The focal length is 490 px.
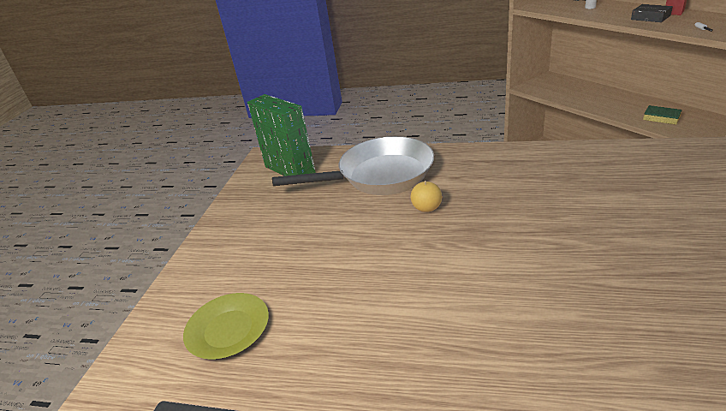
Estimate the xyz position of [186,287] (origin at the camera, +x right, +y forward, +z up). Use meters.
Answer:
(-0.359, 1.003, -0.166)

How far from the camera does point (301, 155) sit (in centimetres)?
125.1

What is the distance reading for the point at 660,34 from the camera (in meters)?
1.357

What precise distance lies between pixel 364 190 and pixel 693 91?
1.159 m

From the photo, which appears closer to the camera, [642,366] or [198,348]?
[642,366]

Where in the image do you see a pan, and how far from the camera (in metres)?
(377, 166), 1.292 metres

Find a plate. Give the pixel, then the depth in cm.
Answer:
(225, 325), 89.7 cm

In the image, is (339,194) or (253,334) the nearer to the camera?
(253,334)

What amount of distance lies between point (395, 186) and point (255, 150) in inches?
20.53

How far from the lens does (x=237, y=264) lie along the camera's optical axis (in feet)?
3.421

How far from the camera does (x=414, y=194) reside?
1.081 metres

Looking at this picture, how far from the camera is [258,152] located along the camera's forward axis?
4.762 feet

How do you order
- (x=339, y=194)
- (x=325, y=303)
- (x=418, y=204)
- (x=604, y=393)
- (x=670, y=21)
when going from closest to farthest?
1. (x=604, y=393)
2. (x=325, y=303)
3. (x=418, y=204)
4. (x=339, y=194)
5. (x=670, y=21)

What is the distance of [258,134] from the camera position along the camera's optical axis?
4.294ft

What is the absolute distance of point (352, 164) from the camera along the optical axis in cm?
129.4

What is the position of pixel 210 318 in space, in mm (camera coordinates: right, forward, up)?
(-283, 913, -210)

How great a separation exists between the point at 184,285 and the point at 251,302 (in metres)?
0.177

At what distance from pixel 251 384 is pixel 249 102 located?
728 millimetres

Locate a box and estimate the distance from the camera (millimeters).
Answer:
(282,135), 1221 millimeters

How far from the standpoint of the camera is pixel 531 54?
73.72 inches
